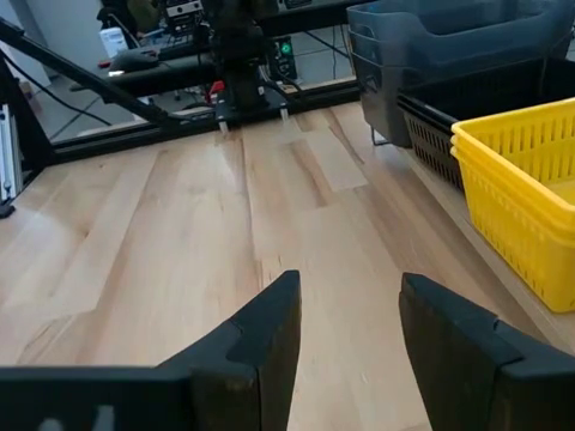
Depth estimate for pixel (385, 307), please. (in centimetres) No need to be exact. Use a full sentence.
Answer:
The distance between the lens and pixel (385, 307) is 28cm.
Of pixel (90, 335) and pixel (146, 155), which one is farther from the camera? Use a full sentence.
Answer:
As for pixel (146, 155) and pixel (90, 335), the farther away is pixel (146, 155).
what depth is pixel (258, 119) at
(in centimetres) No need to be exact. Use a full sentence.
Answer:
The distance between the lens and pixel (258, 119) is 67cm.
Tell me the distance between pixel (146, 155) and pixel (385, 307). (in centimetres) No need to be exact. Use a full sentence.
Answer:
A string stretched from pixel (146, 155) to pixel (385, 307) would measure 49cm.
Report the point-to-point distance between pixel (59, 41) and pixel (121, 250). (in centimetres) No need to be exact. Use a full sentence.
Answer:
A string stretched from pixel (59, 41) to pixel (121, 250) would measure 452cm.
